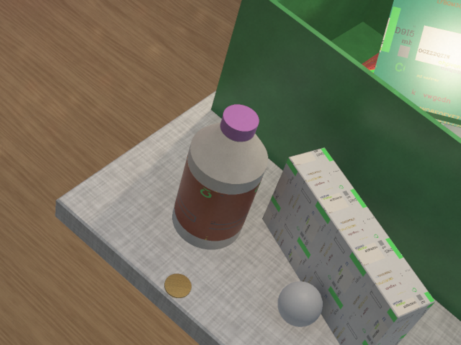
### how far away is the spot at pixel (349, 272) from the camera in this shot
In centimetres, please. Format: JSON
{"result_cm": 58.5}

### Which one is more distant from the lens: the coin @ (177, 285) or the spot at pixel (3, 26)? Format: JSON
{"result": "spot at pixel (3, 26)"}

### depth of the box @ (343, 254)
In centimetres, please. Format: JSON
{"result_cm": 58.6}

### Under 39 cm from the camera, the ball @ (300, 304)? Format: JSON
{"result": false}

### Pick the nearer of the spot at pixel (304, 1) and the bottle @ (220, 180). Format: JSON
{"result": "bottle @ (220, 180)"}

